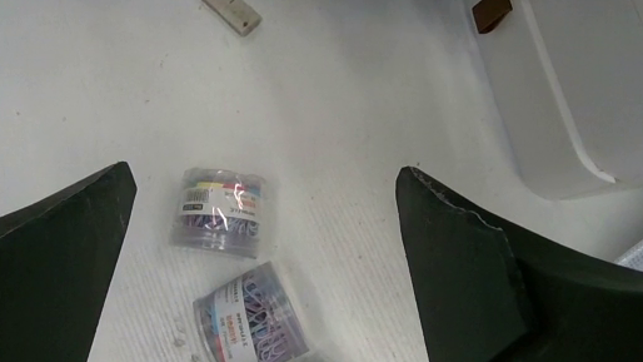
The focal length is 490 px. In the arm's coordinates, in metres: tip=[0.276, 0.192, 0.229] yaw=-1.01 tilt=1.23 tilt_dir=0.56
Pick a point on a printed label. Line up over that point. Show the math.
Printed label: at (235, 345)
Spot straight below the gripper: (275, 247)
Offset right in the picture: about -0.021 m
Offset up in the picture: about -0.060 m
Picture right, in the arm's axes = (cos(yaw), sin(yaw)) = (cos(-1.01), sin(-1.01)) = (0.532, -0.847)
Picture up, in the arm's axes = (-sin(yaw), cos(yaw)) = (0.847, 0.532)
Move = offset right * picture right + offset up * picture up = -0.021 * (0.532, -0.847) + (-0.060) * (0.847, 0.532) = (-0.062, -0.014) m
Goal = tip + move = (0.276, 0.192) + (-0.062, -0.014) = (0.214, 0.178) m
Distance to move = sqrt((-0.062)^2 + (-0.014)^2) = 0.064 m
Already lined up (within 0.02 m)? 0.064 >= 0.02, so no
